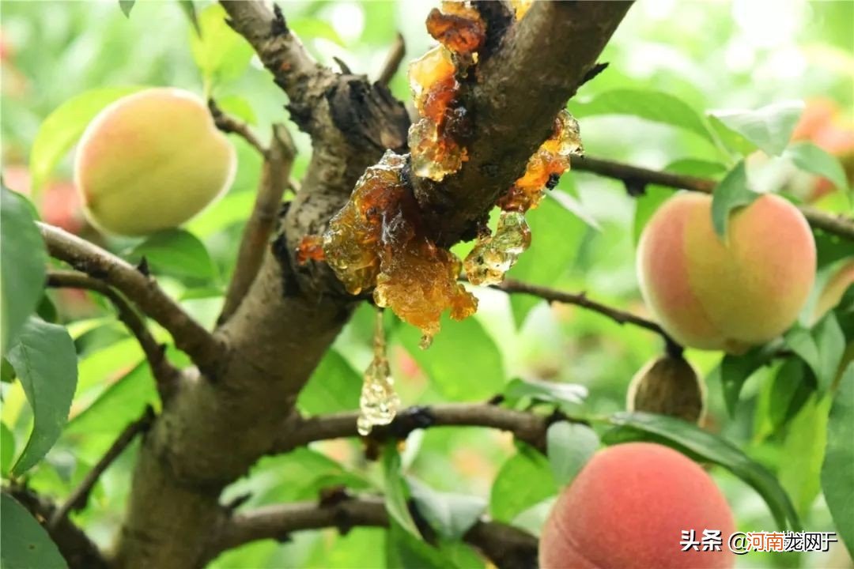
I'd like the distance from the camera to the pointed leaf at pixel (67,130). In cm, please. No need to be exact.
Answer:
67
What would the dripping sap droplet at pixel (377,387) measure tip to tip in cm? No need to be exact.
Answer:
4
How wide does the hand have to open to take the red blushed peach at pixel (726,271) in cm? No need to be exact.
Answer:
7
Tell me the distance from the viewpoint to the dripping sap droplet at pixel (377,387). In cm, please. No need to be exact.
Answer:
52
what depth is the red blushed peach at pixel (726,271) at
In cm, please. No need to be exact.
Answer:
60
